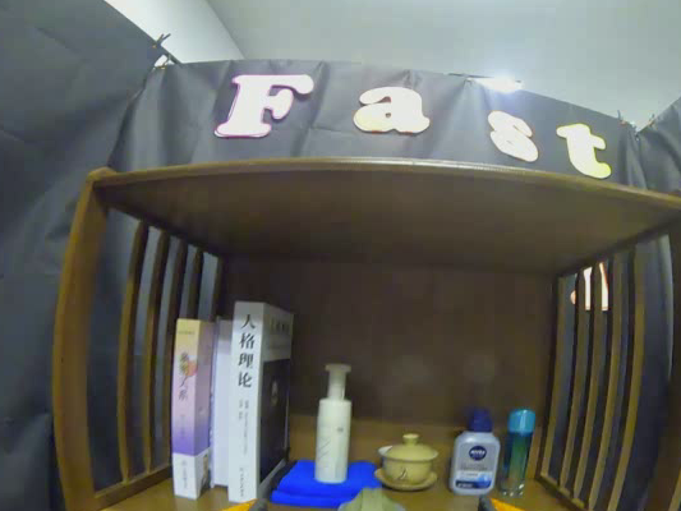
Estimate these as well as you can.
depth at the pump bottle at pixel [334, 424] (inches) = 19
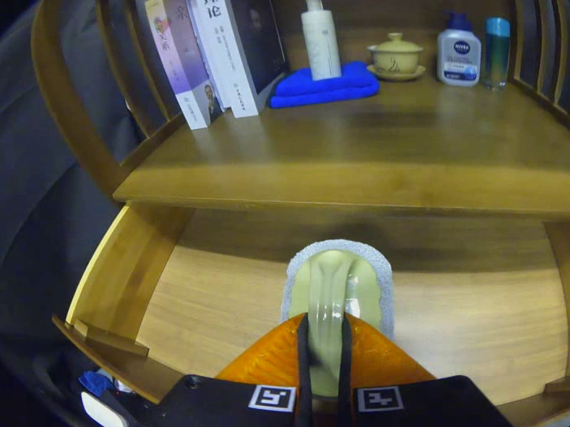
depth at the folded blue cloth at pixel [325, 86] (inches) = 11
